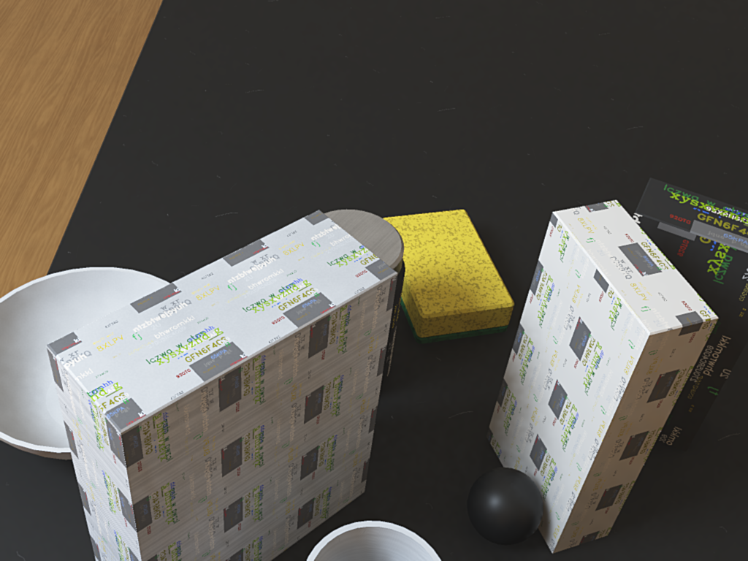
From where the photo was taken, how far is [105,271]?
24.75 inches

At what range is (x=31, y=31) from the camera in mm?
2239

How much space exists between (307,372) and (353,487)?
14.6 centimetres

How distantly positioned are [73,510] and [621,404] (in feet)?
1.065

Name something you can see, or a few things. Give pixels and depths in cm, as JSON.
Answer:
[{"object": "box", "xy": [230, 399], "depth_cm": 40.4}]

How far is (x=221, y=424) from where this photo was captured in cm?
41.0

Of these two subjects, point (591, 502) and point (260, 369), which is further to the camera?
point (591, 502)

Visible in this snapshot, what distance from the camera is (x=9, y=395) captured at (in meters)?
0.587

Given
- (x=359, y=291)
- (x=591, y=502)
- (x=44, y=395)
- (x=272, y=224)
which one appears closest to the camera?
(x=359, y=291)

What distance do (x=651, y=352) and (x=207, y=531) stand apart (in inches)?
9.24

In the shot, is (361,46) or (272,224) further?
(361,46)

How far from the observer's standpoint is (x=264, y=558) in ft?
1.726

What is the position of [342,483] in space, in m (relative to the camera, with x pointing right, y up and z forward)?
(-0.019, -0.120, 0.542)

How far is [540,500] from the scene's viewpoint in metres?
0.540

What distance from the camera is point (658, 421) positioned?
1.588 feet

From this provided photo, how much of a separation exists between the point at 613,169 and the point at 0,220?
4.229ft

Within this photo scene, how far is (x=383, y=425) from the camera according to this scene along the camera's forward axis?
0.613m

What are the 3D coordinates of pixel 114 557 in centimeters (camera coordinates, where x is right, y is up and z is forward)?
(-13.4, -14.3, 47.4)
